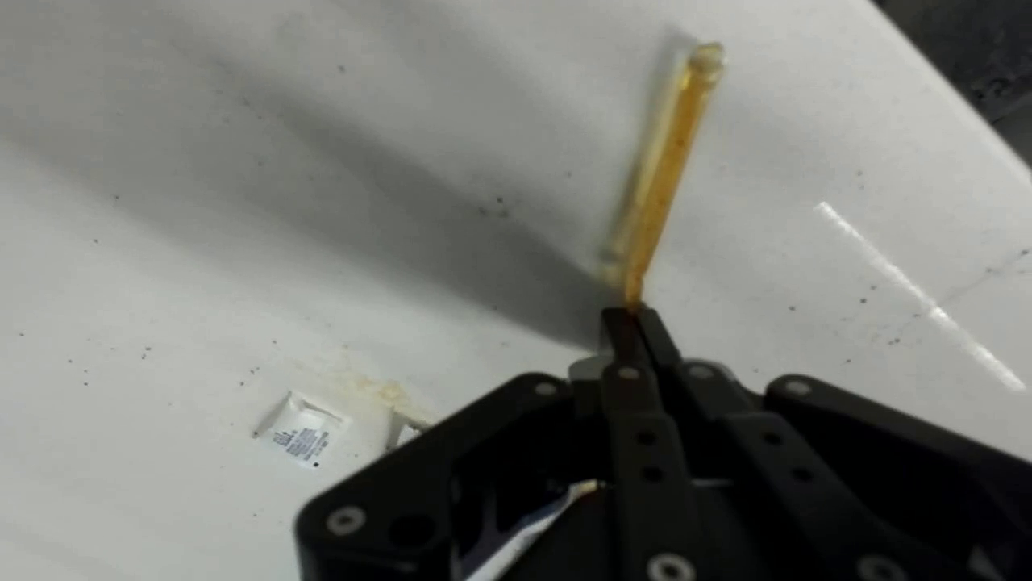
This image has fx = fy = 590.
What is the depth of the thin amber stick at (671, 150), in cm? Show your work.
True size ~ 6.5 cm
Edge pixels: (623, 290), (708, 44)
Size in pixels = sqrt((708 - 623)**2 + (290 - 44)**2) = 260 px
Depth = focal length * true size / size in pixels = 590 * 6.5 / 260 = 14.8 cm
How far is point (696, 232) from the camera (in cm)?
15.1
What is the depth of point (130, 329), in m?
0.203
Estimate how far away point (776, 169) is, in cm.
13.9
